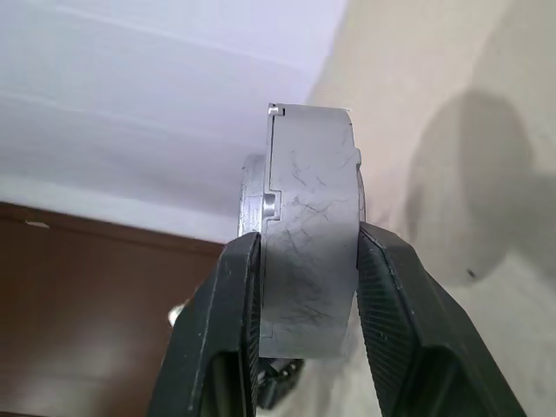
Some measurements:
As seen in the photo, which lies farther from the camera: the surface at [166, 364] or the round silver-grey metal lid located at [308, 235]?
Farther: the round silver-grey metal lid located at [308, 235]
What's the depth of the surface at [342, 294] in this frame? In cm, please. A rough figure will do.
Looks like 10 centimetres.
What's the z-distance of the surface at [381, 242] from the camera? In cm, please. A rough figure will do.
Roughly 8 centimetres.
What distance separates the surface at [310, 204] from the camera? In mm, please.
92 millimetres.
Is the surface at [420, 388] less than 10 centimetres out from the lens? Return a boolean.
True
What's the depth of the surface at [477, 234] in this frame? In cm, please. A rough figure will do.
Estimated at 15 centimetres.
